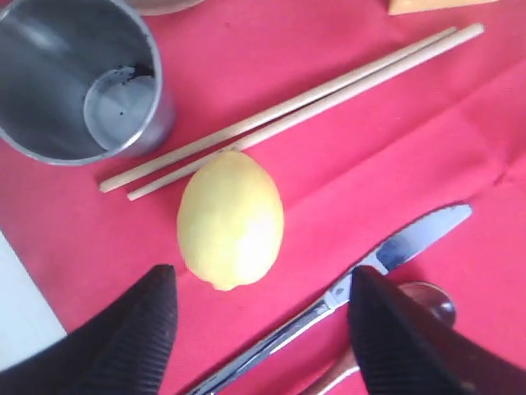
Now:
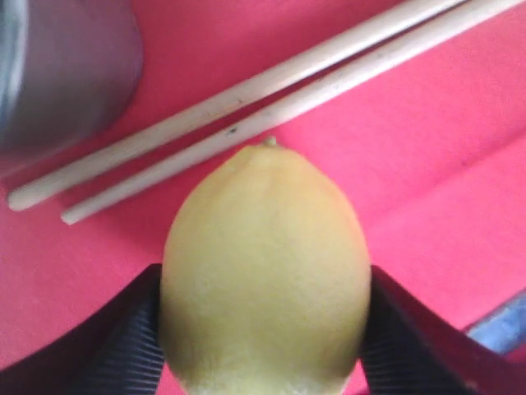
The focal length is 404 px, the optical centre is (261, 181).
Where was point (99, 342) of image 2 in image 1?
on the gripper
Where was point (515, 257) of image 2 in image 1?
[371, 222]
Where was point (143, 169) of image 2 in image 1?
[172, 171]
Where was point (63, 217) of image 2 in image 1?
[128, 196]
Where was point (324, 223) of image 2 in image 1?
[259, 180]
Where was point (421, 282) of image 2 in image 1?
[321, 236]
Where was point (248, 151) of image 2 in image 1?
[227, 153]
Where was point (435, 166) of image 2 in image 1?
[325, 172]
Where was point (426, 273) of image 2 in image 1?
[324, 230]
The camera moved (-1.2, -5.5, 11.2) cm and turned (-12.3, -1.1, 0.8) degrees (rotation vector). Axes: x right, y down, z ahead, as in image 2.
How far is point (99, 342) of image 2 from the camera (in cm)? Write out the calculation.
Match in image 1: it moves with the camera, so can't triangulate
Estimated depth: about 7.6 cm
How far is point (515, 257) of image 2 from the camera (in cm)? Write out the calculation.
Match in image 1: (371, 222)
Lens distortion: small
Without the rotation = (371, 222) rotated by (12.3, 1.1, -0.8) degrees = (380, 133)
Shift in x = 380 - 515 = -135 px
Pixels from centre = 380 - 261 = 119 px
Depth = (focal length * move right - pixels from centre * move ahead) / shift = (404 * (-1.2) - 119 * 11.2) / (-135) = (-484.8 - 1332.8) / (-135) = -1817.6 / (-135) = 13.5 cm
